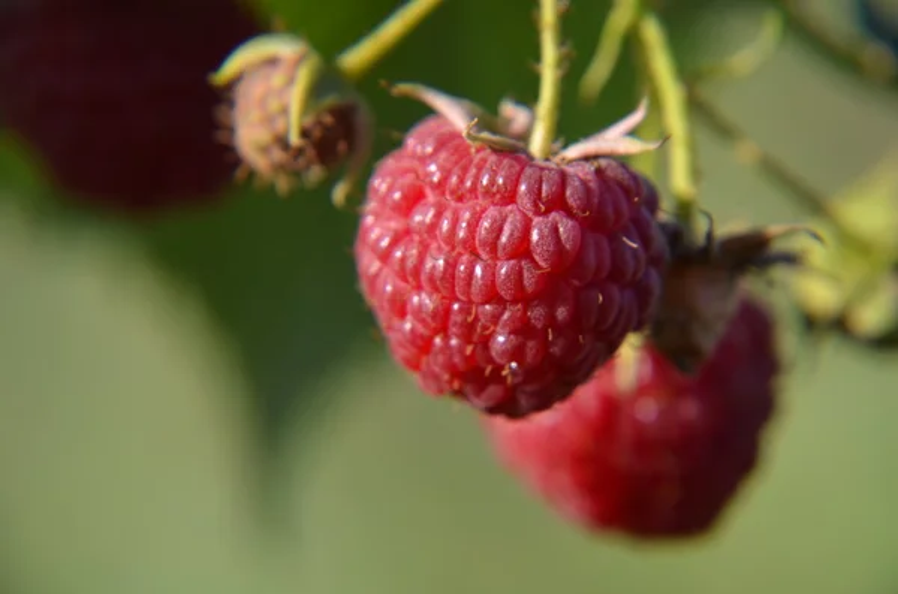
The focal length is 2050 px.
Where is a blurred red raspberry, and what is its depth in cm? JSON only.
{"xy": [653, 436], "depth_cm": 15.6}
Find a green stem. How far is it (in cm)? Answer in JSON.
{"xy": [671, 115], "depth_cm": 13.2}
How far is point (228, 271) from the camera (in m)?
0.181
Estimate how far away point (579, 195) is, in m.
0.118
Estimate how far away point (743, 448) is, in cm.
15.7
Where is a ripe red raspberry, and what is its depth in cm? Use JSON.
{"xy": [505, 262], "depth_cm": 11.8}
